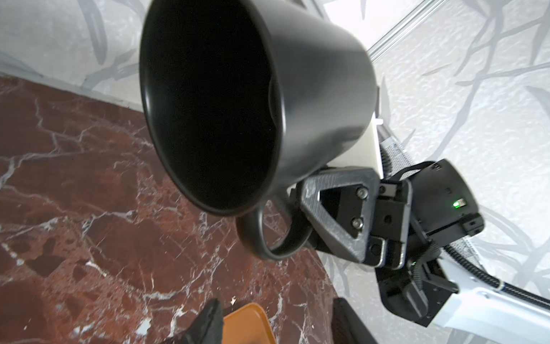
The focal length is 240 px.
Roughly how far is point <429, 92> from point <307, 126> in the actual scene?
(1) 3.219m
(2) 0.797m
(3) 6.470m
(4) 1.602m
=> 2
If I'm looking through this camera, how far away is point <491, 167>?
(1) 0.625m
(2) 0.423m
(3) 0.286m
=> 1
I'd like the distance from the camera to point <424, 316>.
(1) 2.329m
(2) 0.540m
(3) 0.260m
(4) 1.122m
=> 3
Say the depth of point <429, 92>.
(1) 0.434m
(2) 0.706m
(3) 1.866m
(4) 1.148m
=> 2
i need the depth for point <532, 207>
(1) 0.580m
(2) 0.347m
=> 1
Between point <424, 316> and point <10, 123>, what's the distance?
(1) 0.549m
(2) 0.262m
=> 1
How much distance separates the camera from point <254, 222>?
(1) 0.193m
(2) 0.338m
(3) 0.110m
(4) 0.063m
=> 3
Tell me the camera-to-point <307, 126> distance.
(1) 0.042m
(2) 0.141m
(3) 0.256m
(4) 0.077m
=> 4
